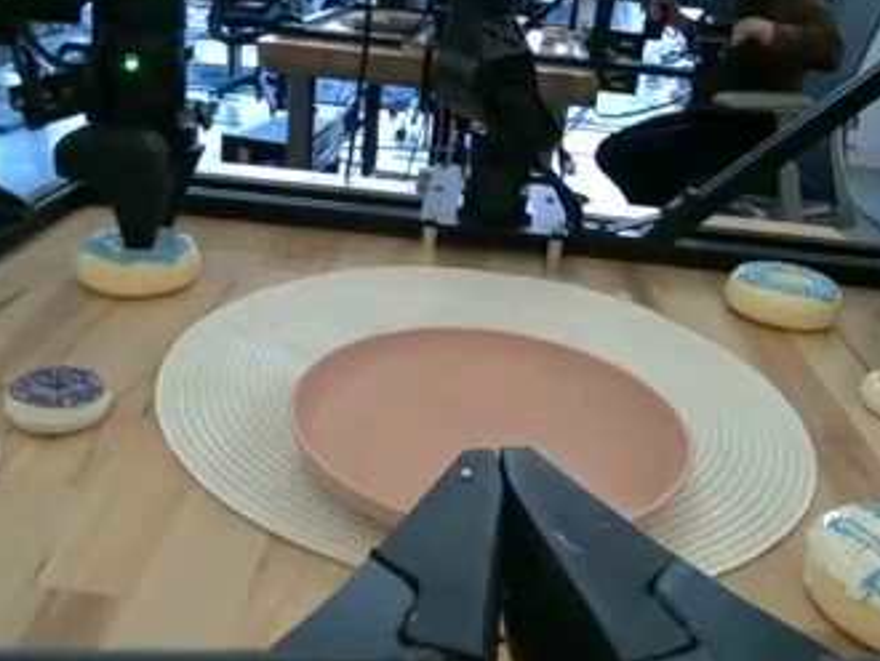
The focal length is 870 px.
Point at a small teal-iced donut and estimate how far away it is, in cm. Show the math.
Position in the image: (782, 294)
Edges: (728, 279), (839, 311)
Apparent span = sqrt((839 - 728)**2 + (311 - 279)**2) = 116 px
True span ~ 8.1 cm
Depth = focal length * true span / apparent span = 870 * 8.1 / 116 = 60.8 cm
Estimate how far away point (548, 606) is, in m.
0.079
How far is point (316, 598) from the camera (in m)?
0.336
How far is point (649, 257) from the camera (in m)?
0.756
